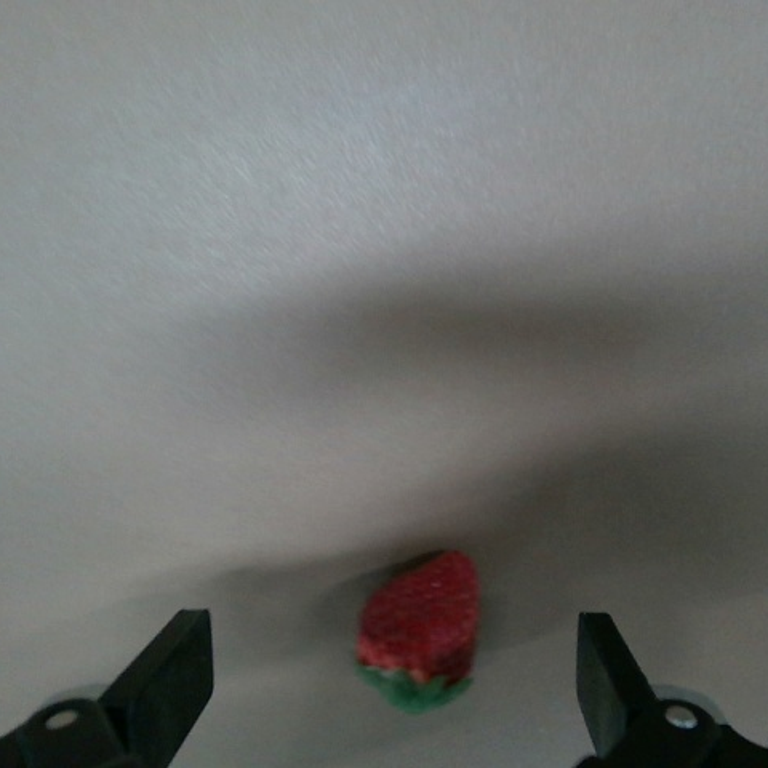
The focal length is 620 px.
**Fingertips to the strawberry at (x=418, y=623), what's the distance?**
17 mm

